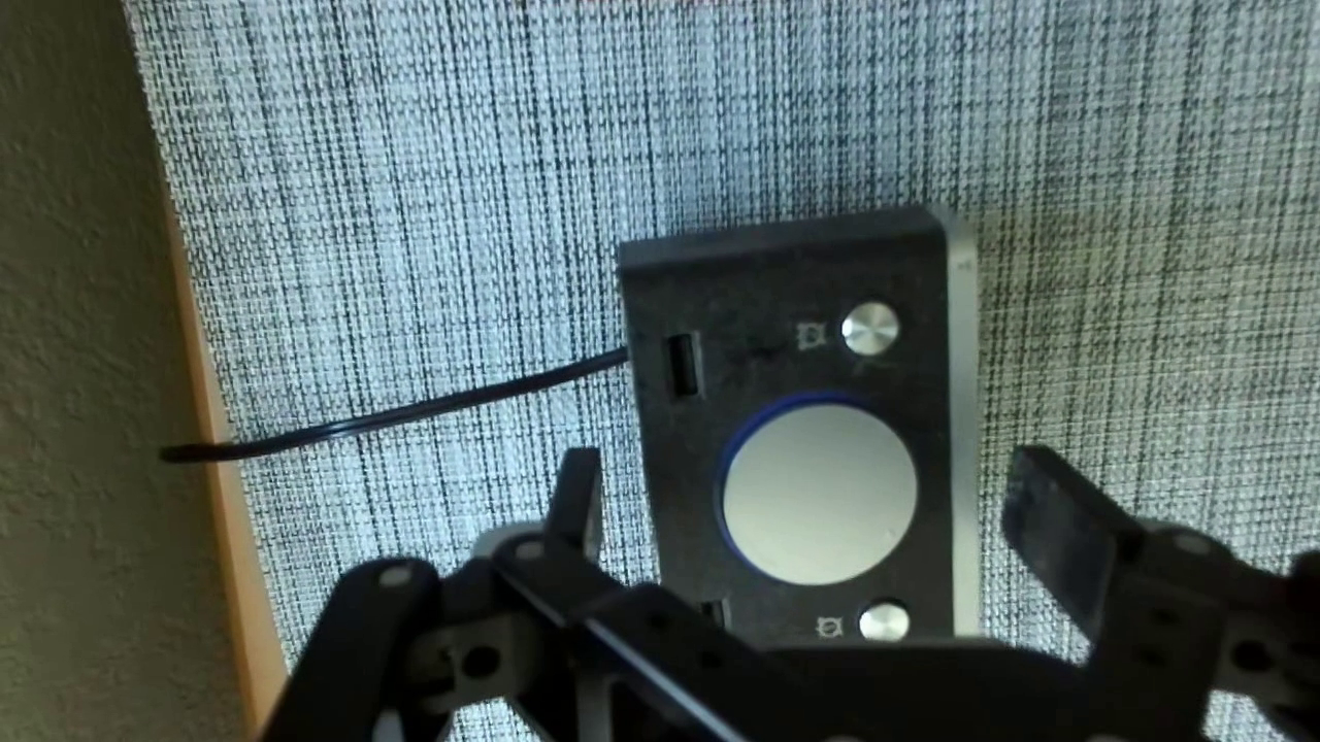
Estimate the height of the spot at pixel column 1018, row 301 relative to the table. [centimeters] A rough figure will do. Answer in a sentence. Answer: Its height is 0 cm.
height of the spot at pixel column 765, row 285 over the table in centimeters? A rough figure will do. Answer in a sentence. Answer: It's 6 cm up.
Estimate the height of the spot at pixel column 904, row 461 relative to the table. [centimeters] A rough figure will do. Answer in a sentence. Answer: Its height is 7 cm.
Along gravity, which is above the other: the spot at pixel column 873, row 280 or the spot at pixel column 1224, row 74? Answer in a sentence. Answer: The spot at pixel column 873, row 280 is higher.
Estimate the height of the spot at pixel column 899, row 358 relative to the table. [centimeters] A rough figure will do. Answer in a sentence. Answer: Its height is 7 cm.
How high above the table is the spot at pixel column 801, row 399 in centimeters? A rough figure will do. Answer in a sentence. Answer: It's 7 cm up.
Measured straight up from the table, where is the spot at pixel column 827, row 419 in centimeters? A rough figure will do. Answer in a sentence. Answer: Its height is 7 cm.
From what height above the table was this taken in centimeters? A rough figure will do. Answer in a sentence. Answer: The camera is at 20 cm.
